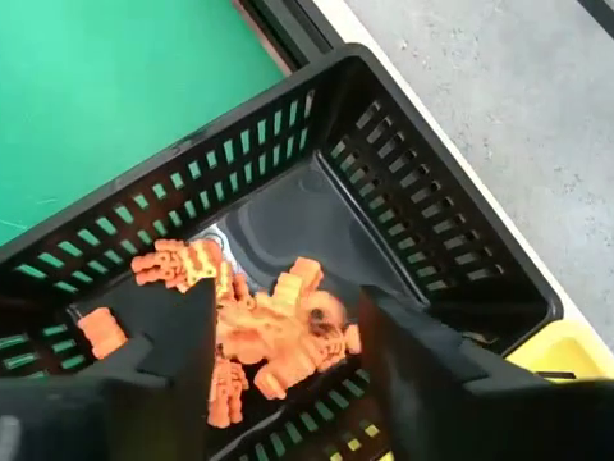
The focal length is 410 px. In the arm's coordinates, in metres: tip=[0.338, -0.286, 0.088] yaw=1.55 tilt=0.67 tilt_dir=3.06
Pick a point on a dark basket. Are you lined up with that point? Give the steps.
Dark basket: pixel (321, 177)
Going straight down, the gripper lands at: (268, 324)
Error right in the image ≈ 0.026 m
Error up in the image ≈ 0.067 m
Image right, in the arm's axes = (cos(yaw), sin(yaw)) = (cos(1.55), sin(1.55)) = (0.021, 1.000)
Image up, in the arm's axes = (-sin(yaw), cos(yaw)) = (-1.000, 0.021)
Move = error right × image right + error up × image up = 0.026 × (0.021, 1.000) + 0.067 × (-1.000, 0.021) = (-0.066, 0.027) m
New position = tip + move = (0.338, -0.286) + (-0.066, 0.027) = (0.272, -0.259) m
Length of the move = √((-0.066)² + 0.027²) = 0.071 m
Lined up (within 0.02 m)? 0.071 ≥ 0.02, so no
